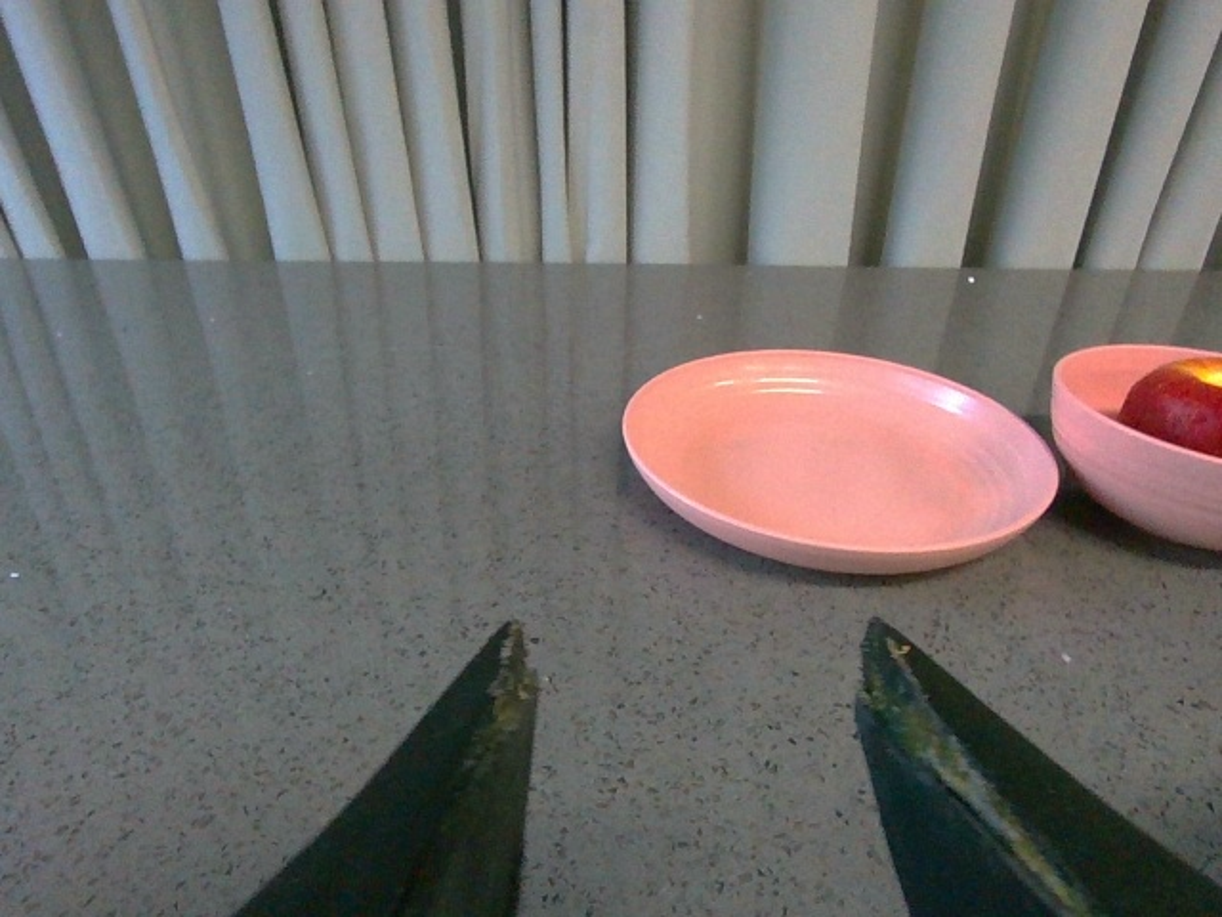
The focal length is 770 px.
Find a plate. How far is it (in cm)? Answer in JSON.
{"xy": [841, 459], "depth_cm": 38.2}
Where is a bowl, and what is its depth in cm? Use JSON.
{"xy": [1142, 474], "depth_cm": 29.7}
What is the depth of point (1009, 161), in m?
0.69
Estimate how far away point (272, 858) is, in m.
0.20
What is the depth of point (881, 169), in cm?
70.1
